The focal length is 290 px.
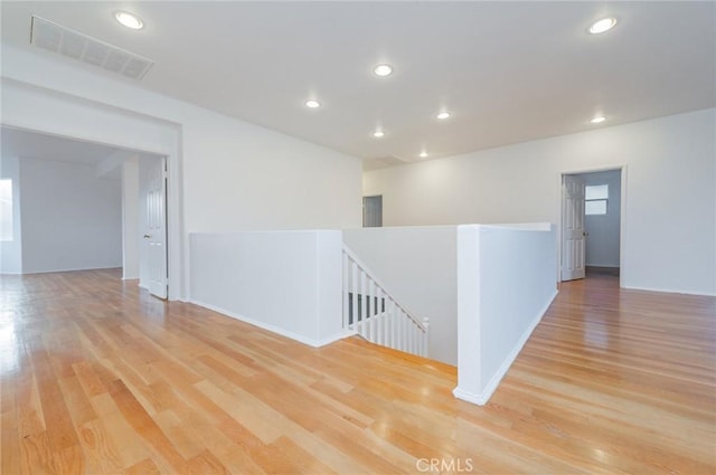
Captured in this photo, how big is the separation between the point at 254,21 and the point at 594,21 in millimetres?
2800

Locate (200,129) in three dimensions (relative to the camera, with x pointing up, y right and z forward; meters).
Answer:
(1.52, -2.20, 4.11)

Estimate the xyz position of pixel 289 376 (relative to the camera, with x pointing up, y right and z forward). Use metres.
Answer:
(-0.93, -0.46, 1.96)

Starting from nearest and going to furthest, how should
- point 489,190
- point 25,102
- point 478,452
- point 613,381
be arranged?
point 478,452, point 613,381, point 25,102, point 489,190

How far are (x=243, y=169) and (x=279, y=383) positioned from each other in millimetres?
3659

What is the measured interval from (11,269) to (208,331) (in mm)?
7922

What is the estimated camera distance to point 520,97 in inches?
149

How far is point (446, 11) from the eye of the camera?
231 cm

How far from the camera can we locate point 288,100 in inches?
153

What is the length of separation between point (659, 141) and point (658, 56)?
2391 millimetres

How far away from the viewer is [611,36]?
102 inches

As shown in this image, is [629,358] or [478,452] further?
[629,358]

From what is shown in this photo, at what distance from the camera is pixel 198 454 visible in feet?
4.13

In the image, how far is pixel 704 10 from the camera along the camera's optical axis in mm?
2295

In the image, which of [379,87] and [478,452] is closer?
[478,452]

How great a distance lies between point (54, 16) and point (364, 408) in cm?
374

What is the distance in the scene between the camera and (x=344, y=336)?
2654 mm

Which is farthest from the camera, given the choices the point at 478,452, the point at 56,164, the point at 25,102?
the point at 56,164

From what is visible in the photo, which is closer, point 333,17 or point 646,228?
point 333,17

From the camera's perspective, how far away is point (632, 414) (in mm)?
1543

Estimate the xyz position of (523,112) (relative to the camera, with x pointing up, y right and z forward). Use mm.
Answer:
(1813, 2388, 4242)

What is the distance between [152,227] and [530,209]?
6.74 meters

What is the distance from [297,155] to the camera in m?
5.50
